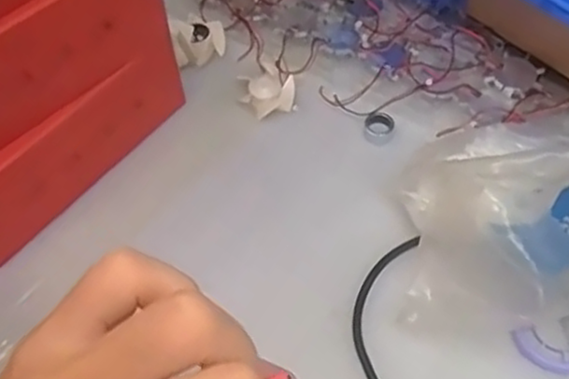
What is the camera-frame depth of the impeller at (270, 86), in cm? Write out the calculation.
Edges: (265, 60), (265, 117)
True size parallel to the image plane ~ 4.4 cm
Apparent size = 117 - 60 = 57 px
Focal length ~ 690 px
Depth = focal length * true size / apparent size = 690 * 4.4 / 57 = 53.3 cm
